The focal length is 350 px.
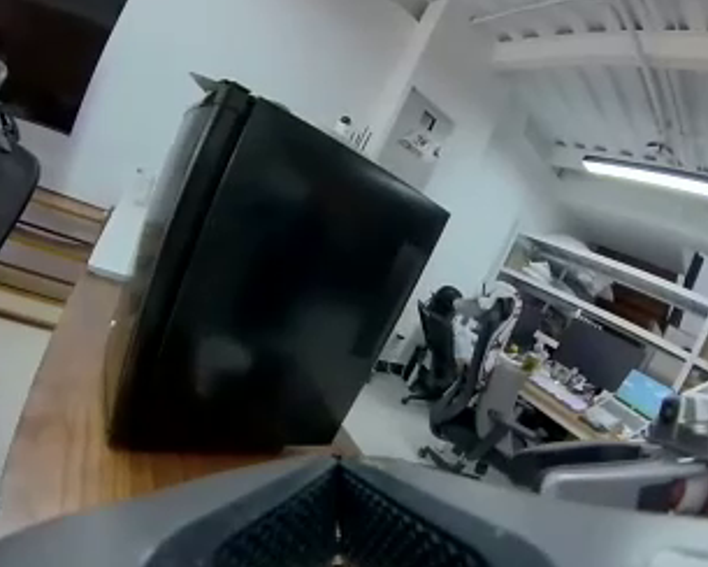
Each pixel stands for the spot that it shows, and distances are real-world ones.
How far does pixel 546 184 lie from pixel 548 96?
3.736 feet

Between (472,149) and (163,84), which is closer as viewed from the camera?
(163,84)

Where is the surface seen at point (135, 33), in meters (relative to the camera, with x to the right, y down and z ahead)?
(-1.109, -1.310, 1.396)

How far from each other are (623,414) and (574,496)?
7.571 ft

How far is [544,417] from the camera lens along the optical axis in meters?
2.884

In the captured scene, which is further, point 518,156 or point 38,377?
point 518,156

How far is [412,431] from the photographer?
238.5 cm

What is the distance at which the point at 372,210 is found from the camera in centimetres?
45.6

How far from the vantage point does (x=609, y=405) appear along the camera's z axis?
6.282 ft

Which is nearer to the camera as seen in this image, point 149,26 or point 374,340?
point 374,340

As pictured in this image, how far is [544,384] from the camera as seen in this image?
2107mm

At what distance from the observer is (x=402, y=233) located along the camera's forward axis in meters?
0.499

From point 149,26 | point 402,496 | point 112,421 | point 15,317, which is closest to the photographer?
point 402,496

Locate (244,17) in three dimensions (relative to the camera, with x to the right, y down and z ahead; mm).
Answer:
(-592, -1508, 1644)

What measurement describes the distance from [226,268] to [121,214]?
4.276ft

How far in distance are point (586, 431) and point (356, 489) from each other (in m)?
2.159

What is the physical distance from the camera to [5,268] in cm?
134.1

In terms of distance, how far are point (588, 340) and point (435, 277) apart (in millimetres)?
1311

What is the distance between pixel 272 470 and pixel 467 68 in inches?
114.60

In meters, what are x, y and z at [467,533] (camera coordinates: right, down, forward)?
(0.025, 0.052, 0.063)

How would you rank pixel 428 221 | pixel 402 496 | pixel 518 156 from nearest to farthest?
pixel 402 496 → pixel 428 221 → pixel 518 156

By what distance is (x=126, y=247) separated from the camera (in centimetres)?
101.0

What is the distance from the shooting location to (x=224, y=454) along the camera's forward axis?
489 mm
